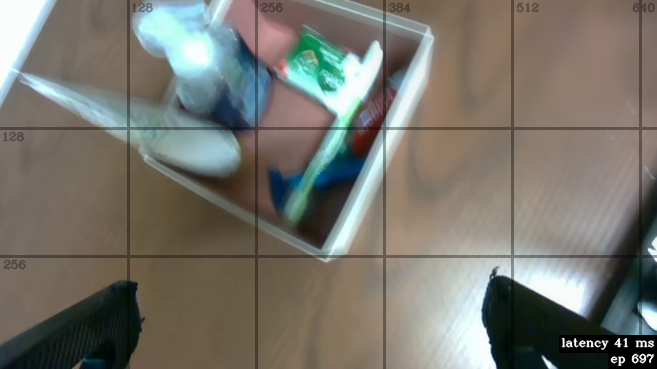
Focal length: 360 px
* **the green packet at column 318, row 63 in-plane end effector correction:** 14 millimeters right / 9 millimeters up
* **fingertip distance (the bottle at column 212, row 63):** 244 millimeters
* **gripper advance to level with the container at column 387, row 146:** 205 millimeters
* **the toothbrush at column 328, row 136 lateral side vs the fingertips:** right
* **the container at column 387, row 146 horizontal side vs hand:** right
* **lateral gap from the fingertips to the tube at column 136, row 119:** 105 millimeters left
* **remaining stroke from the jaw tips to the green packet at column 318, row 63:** 298 millimeters
